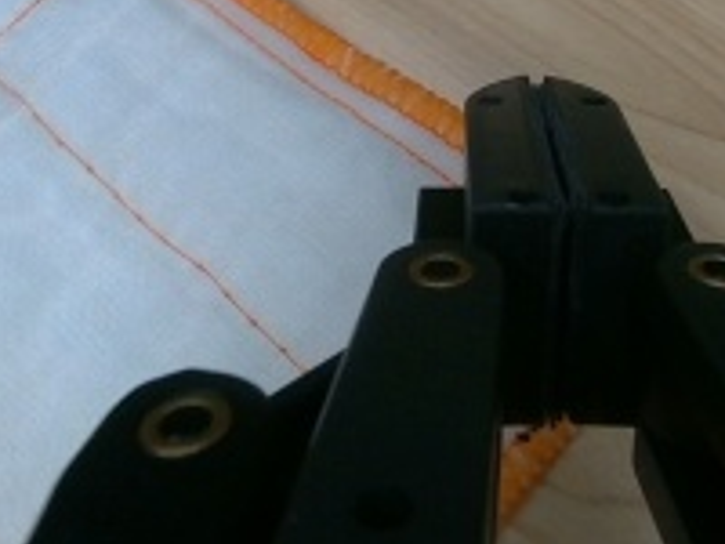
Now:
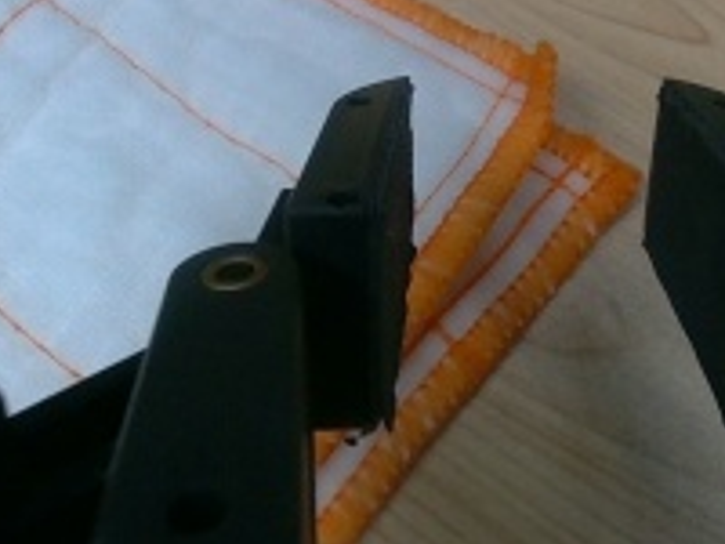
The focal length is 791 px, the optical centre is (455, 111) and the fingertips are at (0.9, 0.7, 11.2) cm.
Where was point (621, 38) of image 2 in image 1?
[655, 135]
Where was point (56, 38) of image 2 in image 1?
out of view
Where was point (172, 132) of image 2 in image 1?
[94, 225]
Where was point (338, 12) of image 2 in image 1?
[303, 88]
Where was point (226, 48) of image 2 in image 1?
[166, 126]
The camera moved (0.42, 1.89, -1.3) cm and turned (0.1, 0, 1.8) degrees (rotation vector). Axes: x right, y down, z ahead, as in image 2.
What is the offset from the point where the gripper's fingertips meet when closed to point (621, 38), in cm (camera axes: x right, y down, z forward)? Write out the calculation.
Match in image 1: (655, 135)
Lens distortion: small
Without the rotation = (655, 135) rotated by (-0.1, 0, -1.8) degrees = (656, 130)
Parallax in y = 130 - 38 = 92 px
Pixels from centre = 130 - 111 = 19 px
Depth = (focal length * move down - pixels from centre * move ahead) / parallax = (791 * 1.89 - 19 * (-1.3)) / 92 = (1494.99 - (-24.7)) / 92 = 1519.69 / 92 = 16.5 cm
Right of the camera = (x - centre x) * depth / focal length = (621 - 455) * 16.5 / 791 = 3.5 cm
Down from the camera = (y - centre y) * depth / focal length = (38 - 111) * 16.5 / 791 = -1.5 cm
Offset = (right, down, depth) - fingertips = (3.5, -1.5, 16.5) - (0.9, 0.7, 11.2) = (2.6, -2.2, 5.3) cm
If I closed now, would that point be between the fingertips? no
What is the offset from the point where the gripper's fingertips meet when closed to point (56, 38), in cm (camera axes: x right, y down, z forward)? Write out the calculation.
Match in image 1: out of view, so can't triangulate
Depth ~ 15.0 cm
Right of the camera = (x - centre x) * depth / focal length = (56 - 455) * 15.0 / 791 = -7.6 cm
Down from the camera = (y - centre y) * depth / focal length = (38 - 111) * 15.0 / 791 = -1.4 cm
Offset = (right, down, depth) - fingertips = (-7.6, -1.4, 15.0) - (0.9, 0.7, 11.2) = (-8.5, -2.1, 3.8) cm
If I closed now, would that point be between the fingertips? no
